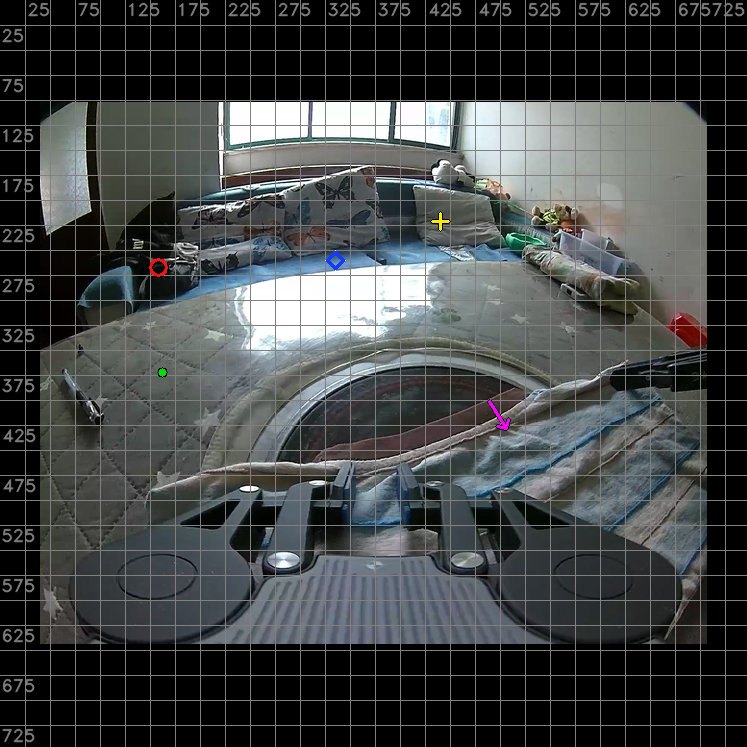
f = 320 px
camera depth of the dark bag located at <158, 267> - 101.9 cm.
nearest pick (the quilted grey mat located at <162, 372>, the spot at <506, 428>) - The spot at <506, 428>.
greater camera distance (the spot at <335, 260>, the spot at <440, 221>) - The spot at <440, 221>.
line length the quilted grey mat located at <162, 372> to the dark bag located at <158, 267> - 111.4 cm.
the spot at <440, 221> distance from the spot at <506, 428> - 185.9 cm.
